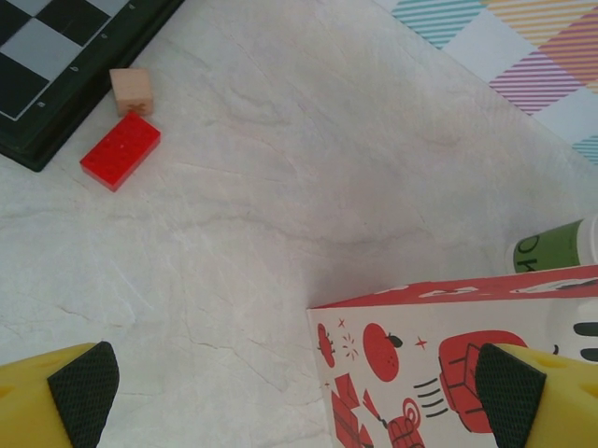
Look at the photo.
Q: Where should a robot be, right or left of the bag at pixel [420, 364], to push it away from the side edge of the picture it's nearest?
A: Right.
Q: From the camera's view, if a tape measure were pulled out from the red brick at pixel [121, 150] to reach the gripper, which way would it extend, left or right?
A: Right.
